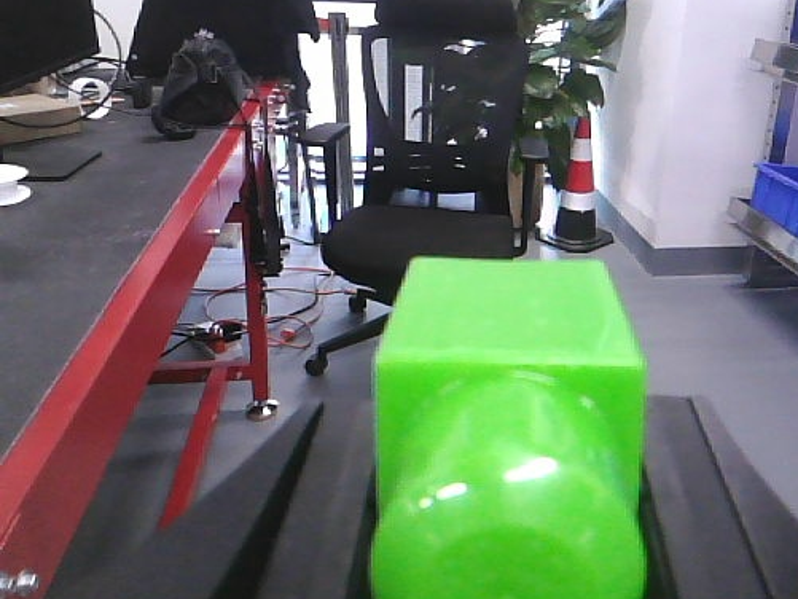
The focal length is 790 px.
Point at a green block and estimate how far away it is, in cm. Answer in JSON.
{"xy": [510, 351], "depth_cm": 9.0}
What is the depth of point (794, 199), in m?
2.25
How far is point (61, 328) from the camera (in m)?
0.83
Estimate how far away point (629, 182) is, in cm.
284.3
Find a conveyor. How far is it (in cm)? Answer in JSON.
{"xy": [97, 277], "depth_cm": 94.7}
